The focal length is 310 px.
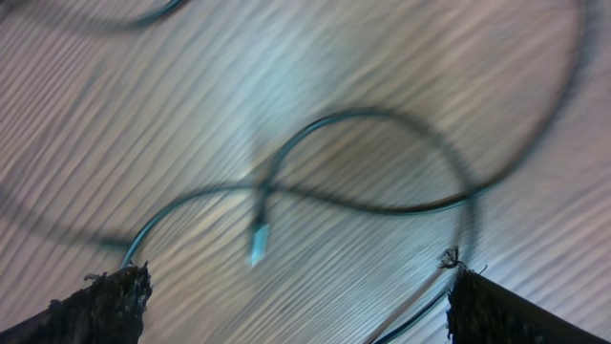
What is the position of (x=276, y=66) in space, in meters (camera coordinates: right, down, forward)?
(-0.017, -0.067, 0.199)

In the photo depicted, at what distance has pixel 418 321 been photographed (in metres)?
0.228

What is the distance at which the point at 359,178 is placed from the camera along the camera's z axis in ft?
0.689

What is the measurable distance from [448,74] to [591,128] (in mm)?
97

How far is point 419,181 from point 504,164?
56 mm

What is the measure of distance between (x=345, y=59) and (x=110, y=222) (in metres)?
0.204

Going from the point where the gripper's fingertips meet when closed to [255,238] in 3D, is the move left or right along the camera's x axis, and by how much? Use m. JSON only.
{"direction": "left", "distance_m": 0.034}

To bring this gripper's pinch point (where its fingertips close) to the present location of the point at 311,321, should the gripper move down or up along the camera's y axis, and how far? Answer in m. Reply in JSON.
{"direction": "down", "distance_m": 0.080}

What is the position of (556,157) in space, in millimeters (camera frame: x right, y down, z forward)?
(164, -9, 199)

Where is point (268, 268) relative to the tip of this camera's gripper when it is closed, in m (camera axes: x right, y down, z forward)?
(-0.025, 0.037, 0.133)

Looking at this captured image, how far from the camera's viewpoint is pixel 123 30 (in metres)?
0.201

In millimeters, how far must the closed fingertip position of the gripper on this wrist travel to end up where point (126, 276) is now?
49

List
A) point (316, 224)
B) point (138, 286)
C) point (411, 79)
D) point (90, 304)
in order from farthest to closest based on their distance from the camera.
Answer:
1. point (316, 224)
2. point (411, 79)
3. point (138, 286)
4. point (90, 304)

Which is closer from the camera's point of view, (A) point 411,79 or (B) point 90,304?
(B) point 90,304

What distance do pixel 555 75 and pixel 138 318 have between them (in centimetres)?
24.9

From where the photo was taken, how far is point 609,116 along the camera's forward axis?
0.192 m

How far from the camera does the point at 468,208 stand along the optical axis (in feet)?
0.686

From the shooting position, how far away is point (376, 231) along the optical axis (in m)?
0.217

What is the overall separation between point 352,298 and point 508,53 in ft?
0.633

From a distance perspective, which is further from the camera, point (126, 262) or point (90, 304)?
point (126, 262)

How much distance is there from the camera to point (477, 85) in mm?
193

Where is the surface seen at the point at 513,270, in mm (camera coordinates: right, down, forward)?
(148, 71, 216)

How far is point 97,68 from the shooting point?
20.7cm

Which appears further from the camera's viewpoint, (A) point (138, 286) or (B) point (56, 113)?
(B) point (56, 113)

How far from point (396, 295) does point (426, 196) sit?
7.7 centimetres

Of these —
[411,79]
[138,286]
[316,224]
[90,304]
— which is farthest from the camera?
[316,224]

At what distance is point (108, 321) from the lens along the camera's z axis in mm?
77
